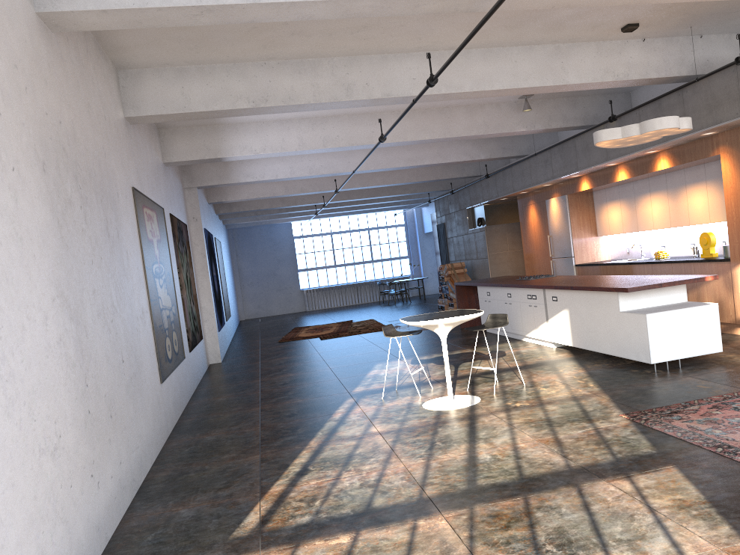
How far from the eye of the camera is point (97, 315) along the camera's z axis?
4929 mm

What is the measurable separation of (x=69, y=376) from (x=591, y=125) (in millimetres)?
9771

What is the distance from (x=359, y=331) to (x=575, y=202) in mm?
5735

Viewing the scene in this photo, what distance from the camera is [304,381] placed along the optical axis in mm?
9665

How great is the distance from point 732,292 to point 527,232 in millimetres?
6745

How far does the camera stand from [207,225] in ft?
48.4

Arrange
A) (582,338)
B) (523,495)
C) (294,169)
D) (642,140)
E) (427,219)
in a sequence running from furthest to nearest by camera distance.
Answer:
(427,219)
(294,169)
(582,338)
(642,140)
(523,495)

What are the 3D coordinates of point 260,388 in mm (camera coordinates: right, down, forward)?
(-1557, 1591, 9524)

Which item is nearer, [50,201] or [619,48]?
[50,201]

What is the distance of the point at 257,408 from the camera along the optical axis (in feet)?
26.7

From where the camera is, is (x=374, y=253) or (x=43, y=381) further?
(x=374, y=253)

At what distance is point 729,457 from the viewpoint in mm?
4268

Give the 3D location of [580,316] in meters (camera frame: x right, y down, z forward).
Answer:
(2.77, 0.52, 8.59)

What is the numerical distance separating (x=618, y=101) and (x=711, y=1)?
423 centimetres

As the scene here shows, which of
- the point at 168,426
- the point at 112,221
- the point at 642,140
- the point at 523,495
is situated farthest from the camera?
the point at 642,140

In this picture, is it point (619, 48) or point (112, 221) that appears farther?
point (619, 48)

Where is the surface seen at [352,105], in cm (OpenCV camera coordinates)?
(-21, -204, 797)

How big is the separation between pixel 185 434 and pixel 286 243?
19.5m

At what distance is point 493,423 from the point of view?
593cm

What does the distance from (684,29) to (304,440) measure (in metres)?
6.71

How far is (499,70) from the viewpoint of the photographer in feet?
26.2

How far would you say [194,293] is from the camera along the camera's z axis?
39.4 feet

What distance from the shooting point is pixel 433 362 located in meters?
9.80
